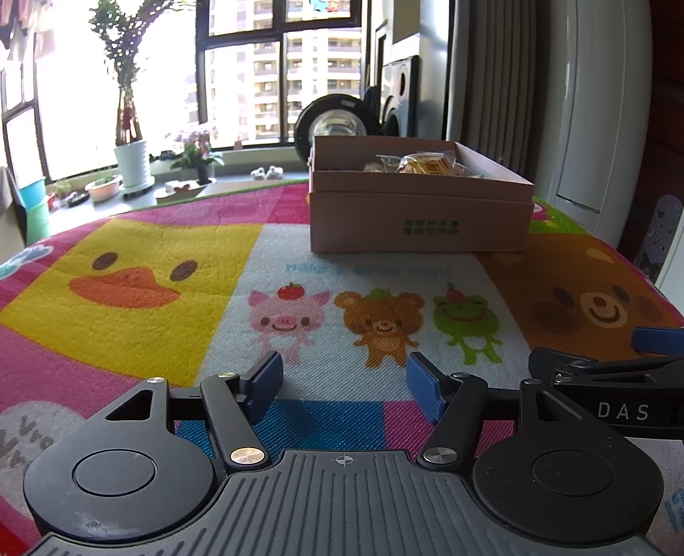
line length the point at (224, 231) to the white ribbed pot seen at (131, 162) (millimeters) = 2402
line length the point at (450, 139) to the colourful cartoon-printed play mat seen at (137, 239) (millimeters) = 846
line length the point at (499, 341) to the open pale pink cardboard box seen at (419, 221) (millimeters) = 116
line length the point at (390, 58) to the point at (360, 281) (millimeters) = 1888
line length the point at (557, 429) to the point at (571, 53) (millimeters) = 957
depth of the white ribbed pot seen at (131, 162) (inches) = 79
